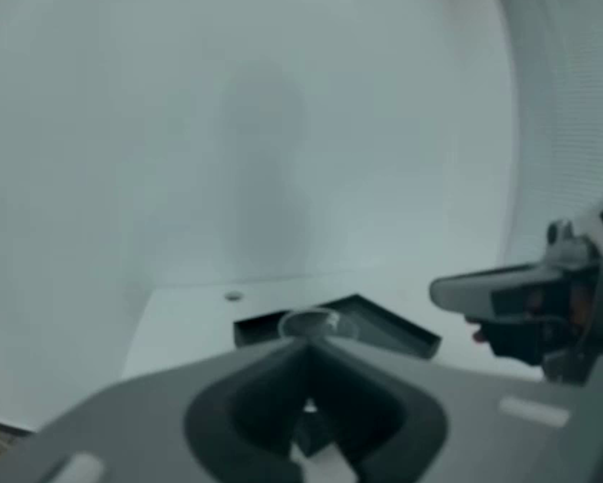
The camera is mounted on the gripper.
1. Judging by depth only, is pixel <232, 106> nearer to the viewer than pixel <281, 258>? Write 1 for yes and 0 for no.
1
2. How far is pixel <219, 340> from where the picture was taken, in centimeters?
34.1 centimeters.
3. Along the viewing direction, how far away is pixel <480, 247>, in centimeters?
78.3 centimeters.
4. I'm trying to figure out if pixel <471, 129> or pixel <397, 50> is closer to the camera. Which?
Pixel <397, 50>.
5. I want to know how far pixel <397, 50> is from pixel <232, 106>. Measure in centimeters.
65.9 centimeters.
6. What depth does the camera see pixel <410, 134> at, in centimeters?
69.8 centimeters.
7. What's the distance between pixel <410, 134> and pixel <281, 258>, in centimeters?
65.1 centimeters.
